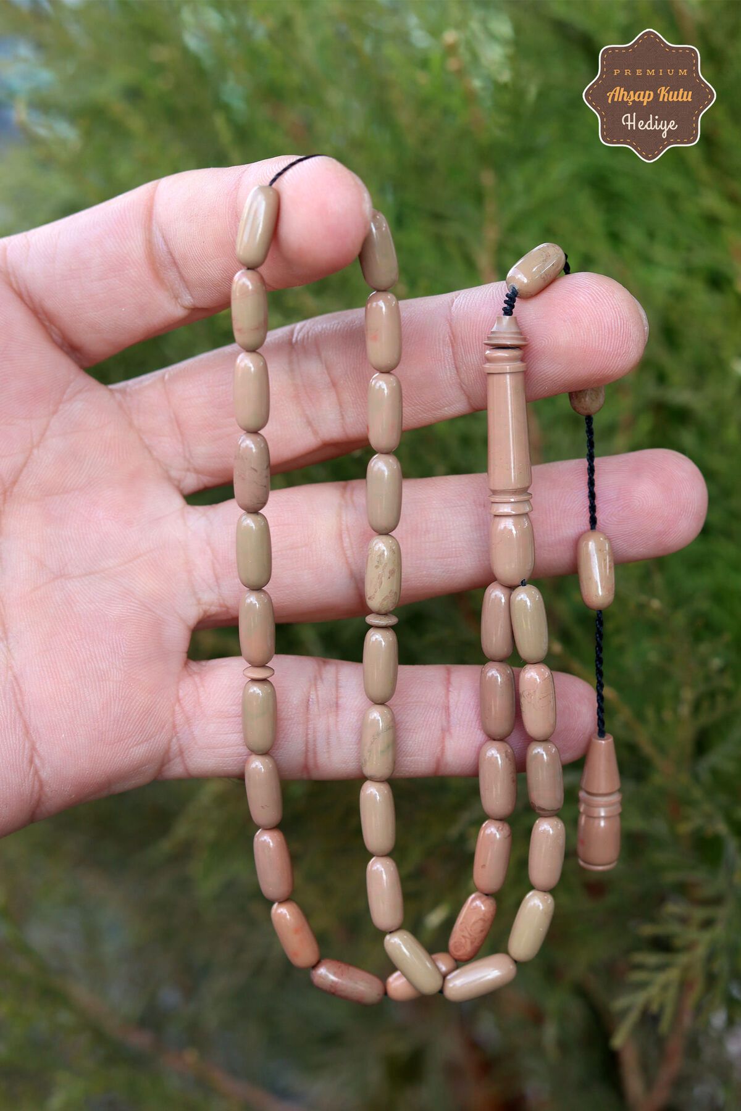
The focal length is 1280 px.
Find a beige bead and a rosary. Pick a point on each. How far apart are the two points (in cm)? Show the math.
Beige bead: at (257, 227), depth ≈ 19.1 cm
Rosary: at (378, 649), depth ≈ 21.0 cm
Offset across the image ≈ 6.7 cm
Depth offset = 21.0 - 19.1 = 1.9 cm
Total distance = √(offset across the image² + depth offset²) = √(6.7² + 1.9²) = 7.0 cm
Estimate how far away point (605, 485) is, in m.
0.214
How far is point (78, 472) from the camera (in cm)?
22.3
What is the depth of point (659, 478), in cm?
21.1
